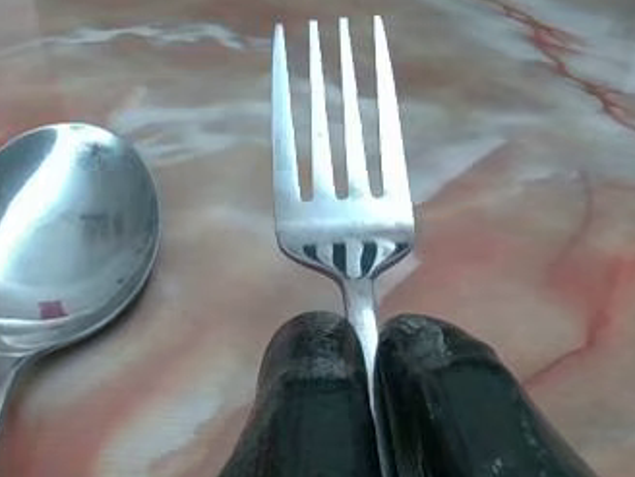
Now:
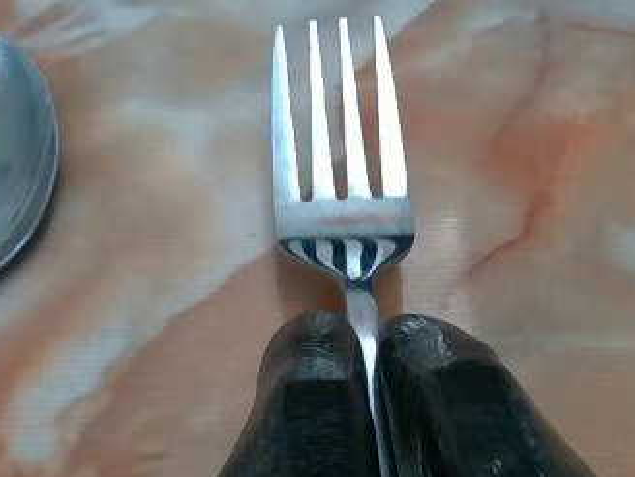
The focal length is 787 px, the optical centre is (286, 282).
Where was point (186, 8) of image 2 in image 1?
[264, 140]
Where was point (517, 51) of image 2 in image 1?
[564, 199]
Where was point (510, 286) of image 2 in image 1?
[580, 386]
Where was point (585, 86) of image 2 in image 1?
[628, 232]
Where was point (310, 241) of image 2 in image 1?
moved
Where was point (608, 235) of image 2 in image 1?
out of view
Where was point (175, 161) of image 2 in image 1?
[260, 257]
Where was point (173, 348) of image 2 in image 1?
hidden
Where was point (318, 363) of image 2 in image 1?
on the gripper
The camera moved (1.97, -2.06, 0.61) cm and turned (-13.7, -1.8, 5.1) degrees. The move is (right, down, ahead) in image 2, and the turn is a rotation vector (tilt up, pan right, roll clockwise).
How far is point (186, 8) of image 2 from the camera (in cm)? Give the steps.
Match in image 1: (264, 140)
Lens distortion: small
Corrected for the turn = (264, 140) rotated by (13.7, 1.8, -5.1) degrees = (266, -65)
Shift in x = 266 − 186 = 80 px
Pixels from centre = 266 − 286 = -20 px
Depth = (focal length × move right − pixels from centre × move ahead) ÷ shift = (787 × 1.97 − (-20) × 0.61) ÷ 80 = (1550.39 − (-12.2)) ÷ 80 = 1562.59 ÷ 80 = 19.5 cm
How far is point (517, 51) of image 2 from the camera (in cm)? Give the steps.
Match in image 1: (564, 199)
Lens distortion: small
Corrected for the turn = (564, 199) rotated by (13.7, 1.8, -5.1) degrees = (592, -30)
Shift in y = -30 − 51 = -81 px
Pixels from centre = -30 − 282 = -312 px
Depth = (focal length × move down − pixels from centre × move ahead) ÷ shift = (787 × (-2.06) − (-312) × 0.61) ÷ (-81) = (-1621.22 − (-190.32)) ÷ (-81) = -1430.9 ÷ (-81) = 17.7 cm
